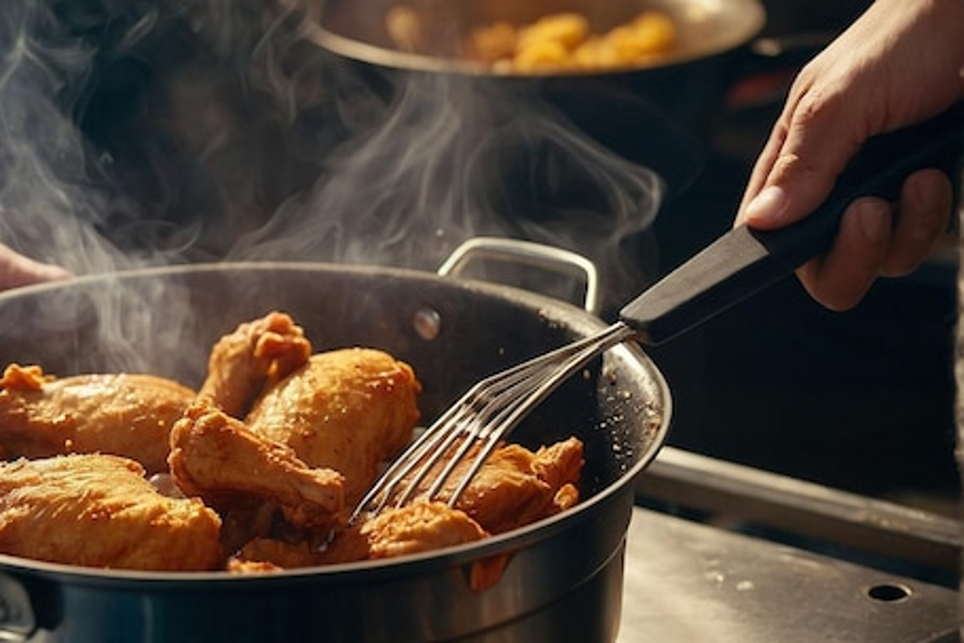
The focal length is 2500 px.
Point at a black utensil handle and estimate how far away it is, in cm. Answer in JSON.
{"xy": [789, 244], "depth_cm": 91.7}
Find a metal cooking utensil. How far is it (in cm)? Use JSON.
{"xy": [654, 318], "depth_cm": 88.8}
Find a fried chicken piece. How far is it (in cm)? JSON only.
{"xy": [75, 512], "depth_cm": 83.9}
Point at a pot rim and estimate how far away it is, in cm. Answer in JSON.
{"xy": [214, 578], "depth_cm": 75.4}
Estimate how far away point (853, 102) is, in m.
0.926
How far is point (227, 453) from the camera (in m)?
0.872
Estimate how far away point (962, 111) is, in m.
0.927
